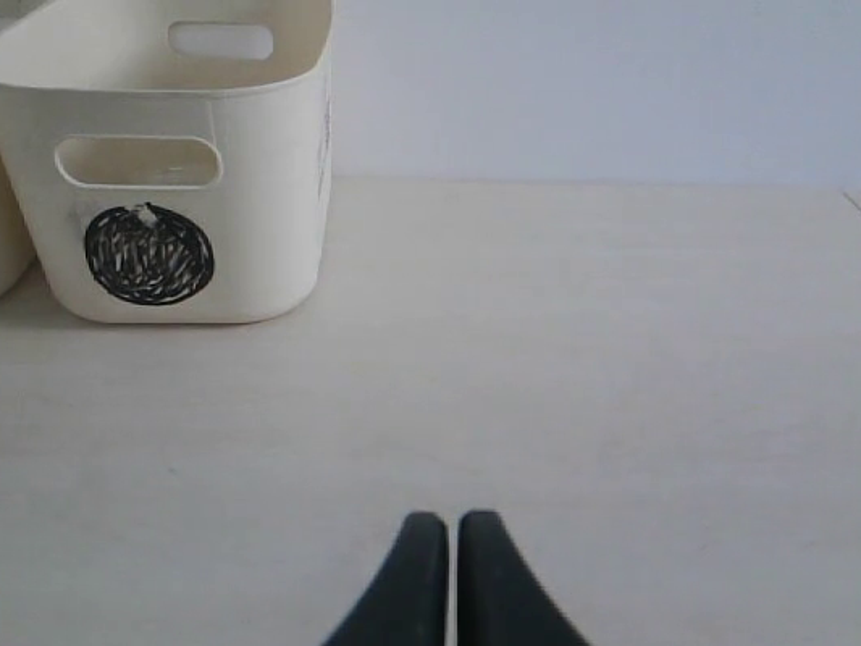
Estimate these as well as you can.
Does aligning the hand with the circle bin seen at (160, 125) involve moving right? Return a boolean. False
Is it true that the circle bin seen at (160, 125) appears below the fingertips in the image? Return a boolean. False
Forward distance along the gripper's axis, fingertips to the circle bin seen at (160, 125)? 12 inches
